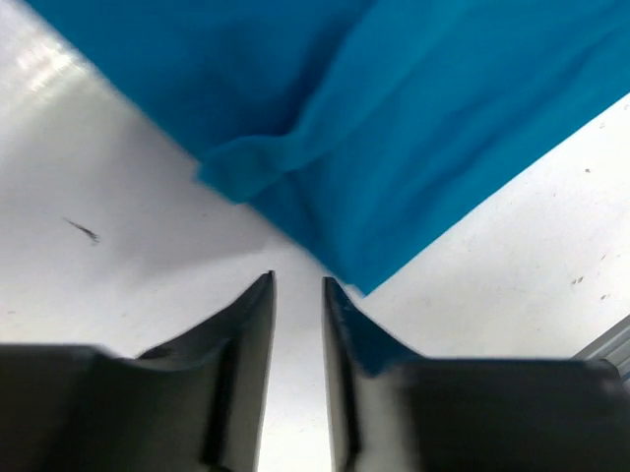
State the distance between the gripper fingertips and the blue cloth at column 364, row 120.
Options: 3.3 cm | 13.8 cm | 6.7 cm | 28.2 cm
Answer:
6.7 cm
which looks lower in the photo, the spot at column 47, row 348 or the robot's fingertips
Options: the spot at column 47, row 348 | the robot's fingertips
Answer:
the spot at column 47, row 348
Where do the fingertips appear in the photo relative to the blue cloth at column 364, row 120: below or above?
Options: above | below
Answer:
below
